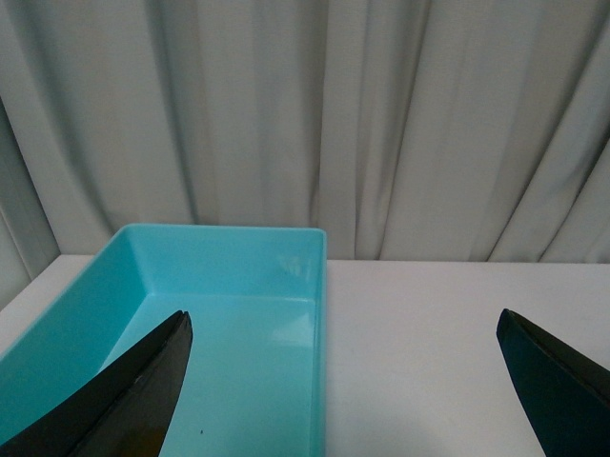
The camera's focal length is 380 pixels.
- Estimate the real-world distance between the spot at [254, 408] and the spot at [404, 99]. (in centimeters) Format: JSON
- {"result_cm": 36.5}
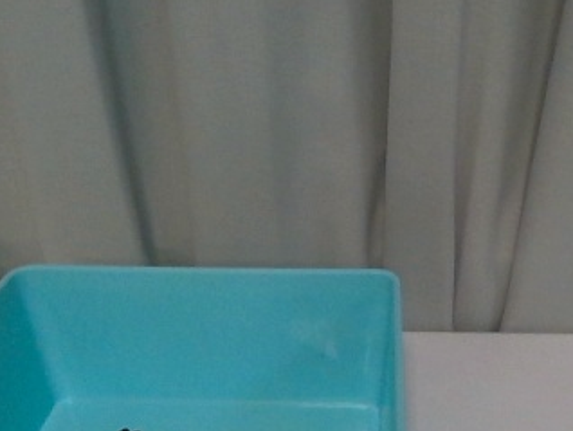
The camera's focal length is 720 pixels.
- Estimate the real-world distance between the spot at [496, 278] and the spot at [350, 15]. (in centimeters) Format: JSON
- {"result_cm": 21.9}
